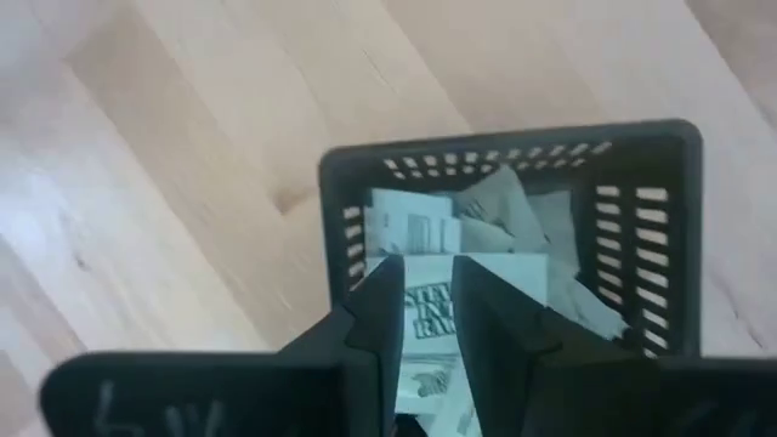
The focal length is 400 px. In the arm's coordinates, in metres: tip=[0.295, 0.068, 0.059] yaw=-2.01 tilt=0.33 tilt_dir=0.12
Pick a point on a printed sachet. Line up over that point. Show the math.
Printed sachet: at (427, 312)
Going straight down, the gripper lands at: (431, 265)
Offset right in the picture ≈ -0.001 m
Offset up in the picture ≈ -0.017 m
Picture right, in the arm's axes = (cos(yaw), sin(yaw)) = (cos(-2.01), sin(-2.01)) = (-0.425, -0.905)
Picture up, in the arm's axes = (-sin(yaw), cos(yaw)) = (0.905, -0.425)
Move = offset right × picture right + offset up × picture up = -0.001 × (-0.425, -0.905) + (-0.017) × (0.905, -0.425) = (-0.015, 0.008) m
Target = tip + move = (0.295, 0.068) + (-0.015, 0.008) = (0.280, 0.076) m
Distance to move = √((-0.015)² + 0.008²) = 0.017 m
Lined up before the move (within 0.02 m)? 0.017 < 0.02, so yes
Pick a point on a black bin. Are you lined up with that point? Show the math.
Black bin: at (663, 213)
Going straight down, the gripper lands at: (431, 265)
Offset right in the picture ≈ 0.073 m
Offset up in the picture ≈ 0.019 m
Picture right, in the arm's axes = (cos(yaw), sin(yaw)) = (cos(-2.01), sin(-2.01)) = (-0.425, -0.905)
Picture up, in the arm's axes = (-sin(yaw), cos(yaw)) = (0.905, -0.425)
Move = offset right × picture right + offset up × picture up = 0.073 × (-0.425, -0.905) + 0.019 × (0.905, -0.425) = (-0.014, -0.074) m
Target = tip + move = (0.295, 0.068) + (-0.014, -0.074) = (0.281, -0.006) m
Distance to move = √((-0.014)² + (-0.074)²) = 0.075 m
Lined up (within 0.02 m)? 0.075 ≥ 0.02, so no
